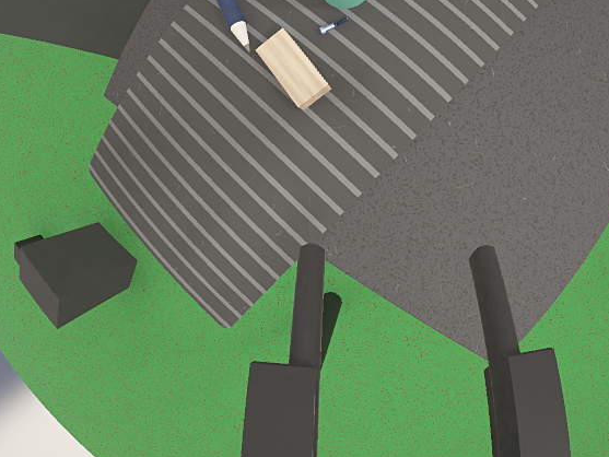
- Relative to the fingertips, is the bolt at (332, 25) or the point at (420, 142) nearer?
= point at (420, 142)
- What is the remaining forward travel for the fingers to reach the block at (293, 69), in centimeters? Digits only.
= 18.5
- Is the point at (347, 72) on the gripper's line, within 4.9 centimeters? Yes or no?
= Yes
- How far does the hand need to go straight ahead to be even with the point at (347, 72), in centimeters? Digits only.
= 19.5
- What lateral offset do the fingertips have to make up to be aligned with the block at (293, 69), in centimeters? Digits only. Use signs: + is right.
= -6.7
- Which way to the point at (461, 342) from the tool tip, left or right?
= right
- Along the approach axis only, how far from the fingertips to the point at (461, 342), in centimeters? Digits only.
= 1.7
